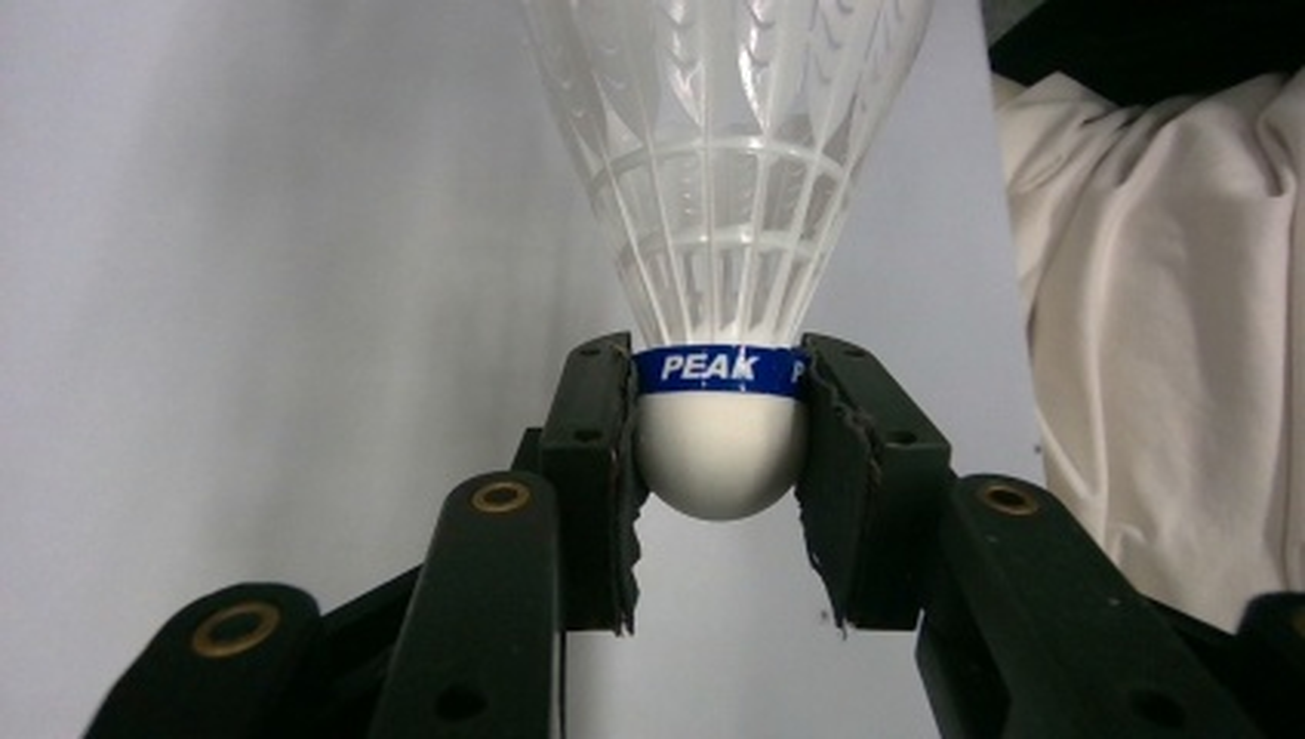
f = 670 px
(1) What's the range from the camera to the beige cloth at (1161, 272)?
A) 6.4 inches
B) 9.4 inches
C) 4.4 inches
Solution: B
